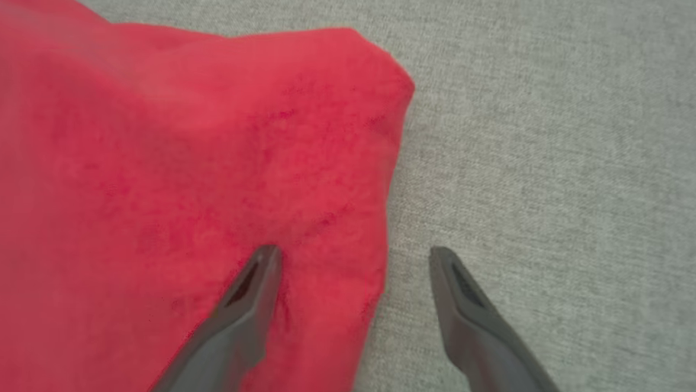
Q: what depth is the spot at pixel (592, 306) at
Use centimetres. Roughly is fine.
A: I'd estimate 11 cm.
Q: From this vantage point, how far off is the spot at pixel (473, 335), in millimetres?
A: Maybe 76 mm.
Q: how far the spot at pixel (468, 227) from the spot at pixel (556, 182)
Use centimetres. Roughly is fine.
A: ~4 cm
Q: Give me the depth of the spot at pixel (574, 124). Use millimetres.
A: The camera is 138 mm from the spot at pixel (574, 124).
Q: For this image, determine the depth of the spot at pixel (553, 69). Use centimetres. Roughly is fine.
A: It's 15 cm away.
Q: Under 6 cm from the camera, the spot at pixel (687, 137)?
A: No
